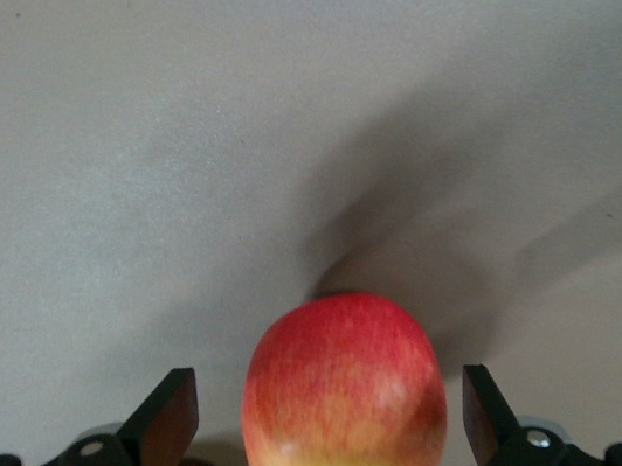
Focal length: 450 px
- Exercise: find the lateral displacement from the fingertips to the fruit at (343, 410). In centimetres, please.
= 0.5 to the right
